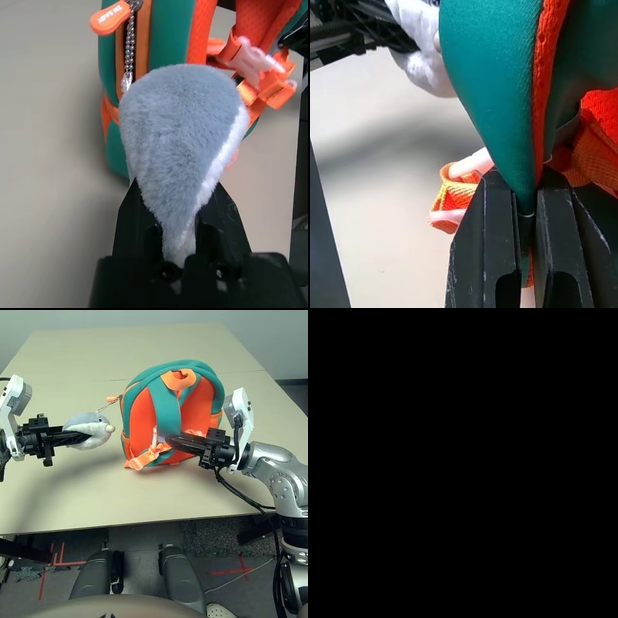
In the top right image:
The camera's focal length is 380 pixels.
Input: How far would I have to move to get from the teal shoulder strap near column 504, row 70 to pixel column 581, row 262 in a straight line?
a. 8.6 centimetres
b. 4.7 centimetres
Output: b. 4.7 centimetres
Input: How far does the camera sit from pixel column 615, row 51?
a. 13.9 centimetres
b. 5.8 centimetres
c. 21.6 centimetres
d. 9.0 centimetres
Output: d. 9.0 centimetres
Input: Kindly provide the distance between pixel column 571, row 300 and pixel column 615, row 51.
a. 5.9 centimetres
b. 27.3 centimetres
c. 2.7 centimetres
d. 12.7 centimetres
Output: a. 5.9 centimetres
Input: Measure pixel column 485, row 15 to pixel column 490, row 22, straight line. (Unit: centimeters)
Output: 0.2 centimetres
